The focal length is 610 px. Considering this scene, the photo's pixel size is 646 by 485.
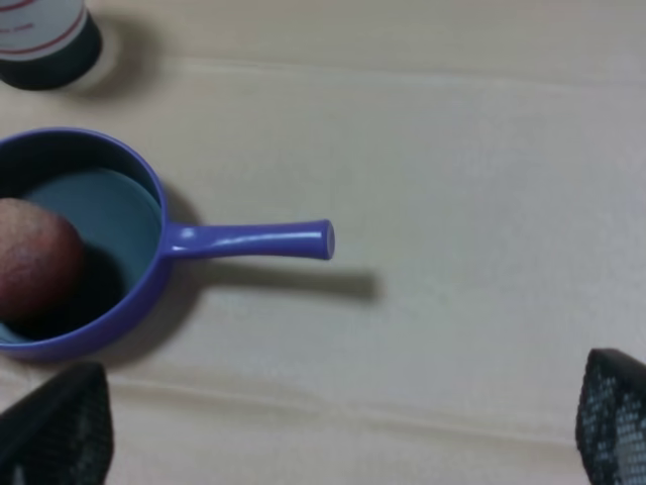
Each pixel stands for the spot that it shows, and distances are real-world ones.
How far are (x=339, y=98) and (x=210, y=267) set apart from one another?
161 mm

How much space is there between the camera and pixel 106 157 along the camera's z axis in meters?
0.404

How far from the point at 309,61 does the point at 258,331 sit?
0.708ft

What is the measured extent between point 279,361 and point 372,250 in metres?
0.095

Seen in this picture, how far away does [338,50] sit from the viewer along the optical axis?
0.475m

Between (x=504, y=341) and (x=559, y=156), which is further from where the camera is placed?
(x=559, y=156)

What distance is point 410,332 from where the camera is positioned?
14.87 inches

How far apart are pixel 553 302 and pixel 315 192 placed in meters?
0.169

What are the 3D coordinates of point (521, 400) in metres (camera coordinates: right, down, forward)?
(0.114, 0.092, 0.362)

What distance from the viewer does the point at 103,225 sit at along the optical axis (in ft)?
1.311

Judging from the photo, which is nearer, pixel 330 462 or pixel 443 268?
pixel 330 462

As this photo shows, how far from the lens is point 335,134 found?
0.441 meters

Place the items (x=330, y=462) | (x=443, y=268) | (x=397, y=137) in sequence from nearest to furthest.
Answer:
(x=330, y=462) < (x=443, y=268) < (x=397, y=137)

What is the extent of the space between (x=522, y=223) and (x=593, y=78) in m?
0.144

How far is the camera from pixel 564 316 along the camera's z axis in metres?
0.385

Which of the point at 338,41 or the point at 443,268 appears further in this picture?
the point at 338,41

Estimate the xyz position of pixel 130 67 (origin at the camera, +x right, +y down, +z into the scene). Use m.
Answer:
(-0.145, -0.130, 0.461)

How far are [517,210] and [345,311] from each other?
13.8 centimetres

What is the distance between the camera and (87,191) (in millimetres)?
411

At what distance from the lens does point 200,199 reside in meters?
0.414

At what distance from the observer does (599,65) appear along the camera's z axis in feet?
1.561

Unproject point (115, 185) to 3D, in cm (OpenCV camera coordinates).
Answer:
(-14.0, -3.8, 41.2)

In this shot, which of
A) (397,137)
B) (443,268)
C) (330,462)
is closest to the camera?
(330,462)
